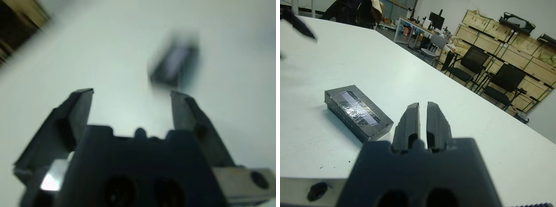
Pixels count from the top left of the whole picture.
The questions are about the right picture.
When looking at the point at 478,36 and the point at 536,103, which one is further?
the point at 478,36

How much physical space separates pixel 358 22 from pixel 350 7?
0.720ft

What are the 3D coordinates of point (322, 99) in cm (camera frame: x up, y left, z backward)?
(2.1, 18.8, -24.1)

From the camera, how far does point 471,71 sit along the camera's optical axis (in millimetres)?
2531

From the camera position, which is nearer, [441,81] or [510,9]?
[441,81]

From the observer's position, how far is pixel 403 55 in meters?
0.659

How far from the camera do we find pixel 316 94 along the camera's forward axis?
24.4 centimetres

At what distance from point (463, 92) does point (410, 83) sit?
264 mm

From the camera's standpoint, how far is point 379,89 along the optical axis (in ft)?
1.117

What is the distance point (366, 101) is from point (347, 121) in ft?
0.175

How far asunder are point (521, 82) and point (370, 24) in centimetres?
271.9

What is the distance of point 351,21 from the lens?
1.880 metres

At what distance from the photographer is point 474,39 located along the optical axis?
2600mm

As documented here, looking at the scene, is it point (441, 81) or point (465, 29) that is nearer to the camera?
point (441, 81)

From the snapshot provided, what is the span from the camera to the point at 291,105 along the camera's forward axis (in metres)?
0.206

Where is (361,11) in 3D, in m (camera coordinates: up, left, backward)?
(1.422, 0.865, -1.800)

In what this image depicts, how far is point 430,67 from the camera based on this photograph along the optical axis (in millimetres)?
689

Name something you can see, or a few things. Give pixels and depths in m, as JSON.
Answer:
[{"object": "lid", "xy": [357, 112], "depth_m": 0.218}]
